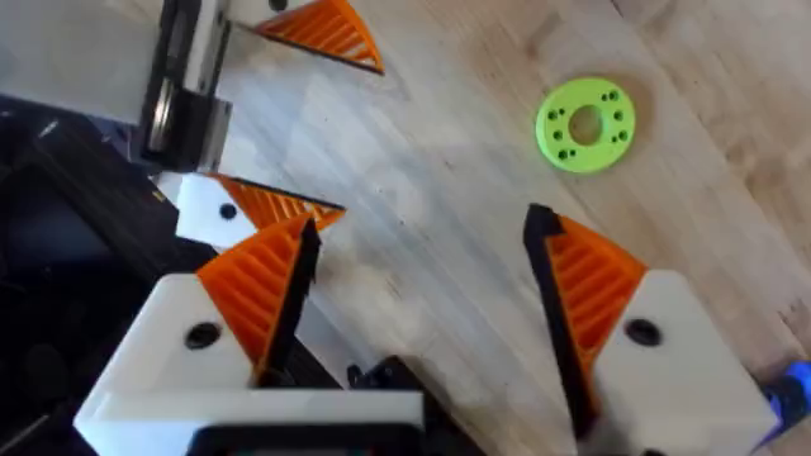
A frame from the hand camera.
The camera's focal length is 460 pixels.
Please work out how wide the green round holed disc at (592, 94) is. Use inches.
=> Somewhere near 3.6 in.
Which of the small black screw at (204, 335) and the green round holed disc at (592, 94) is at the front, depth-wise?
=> The small black screw is closer.
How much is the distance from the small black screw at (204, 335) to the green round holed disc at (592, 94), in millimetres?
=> Best guess: 396 mm.
